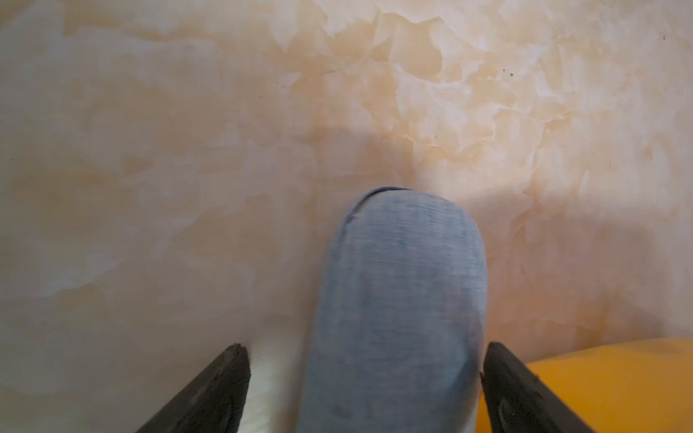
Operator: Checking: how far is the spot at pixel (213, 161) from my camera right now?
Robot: 99 mm
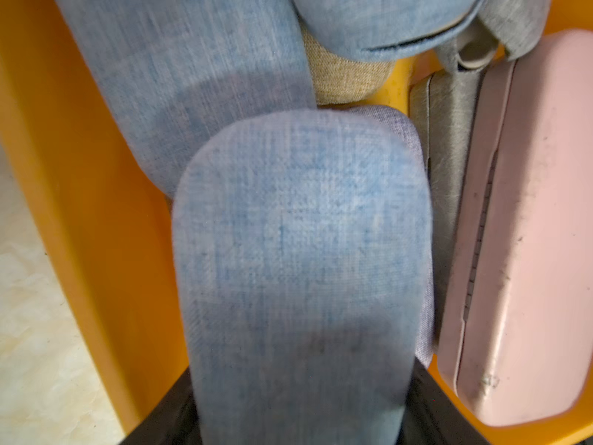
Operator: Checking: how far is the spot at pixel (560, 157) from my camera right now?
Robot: 100 mm
